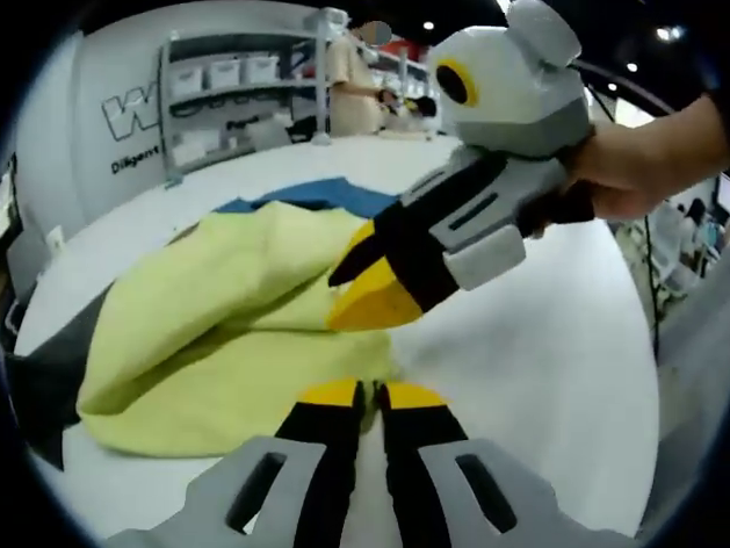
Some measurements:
Camera distance of the spot at pixel 532,150? Tell me briefly.
7.9 centimeters, roughly.
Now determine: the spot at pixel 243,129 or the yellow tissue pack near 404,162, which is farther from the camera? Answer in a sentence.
There isn't a yellow tissue pack in this view.
